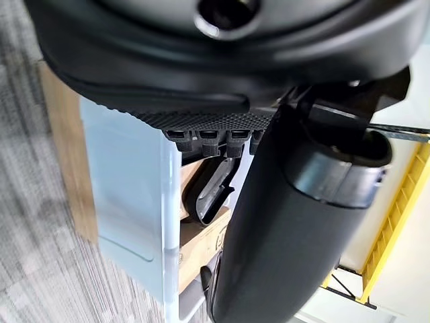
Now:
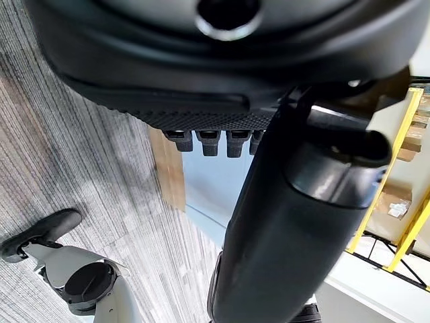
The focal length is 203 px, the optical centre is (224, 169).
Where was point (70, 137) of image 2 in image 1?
out of view
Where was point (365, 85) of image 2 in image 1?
on the gripper
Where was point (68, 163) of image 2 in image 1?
out of view
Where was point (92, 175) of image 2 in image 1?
out of view
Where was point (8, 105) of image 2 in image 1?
out of view
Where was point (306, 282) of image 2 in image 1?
on the gripper
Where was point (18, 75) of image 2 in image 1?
out of view
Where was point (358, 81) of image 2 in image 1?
on the gripper
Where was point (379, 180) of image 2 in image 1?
on the gripper
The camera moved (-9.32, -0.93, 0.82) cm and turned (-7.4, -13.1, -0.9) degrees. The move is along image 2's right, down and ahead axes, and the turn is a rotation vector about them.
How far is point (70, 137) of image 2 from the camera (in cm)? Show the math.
Same point in image 1: out of view, so can't triangulate
Estimated depth ≈ 53.7 cm
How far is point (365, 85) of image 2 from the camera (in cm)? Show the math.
Same point in image 1: it moves with the camera, so can't triangulate
Estimated depth ≈ 4.8 cm
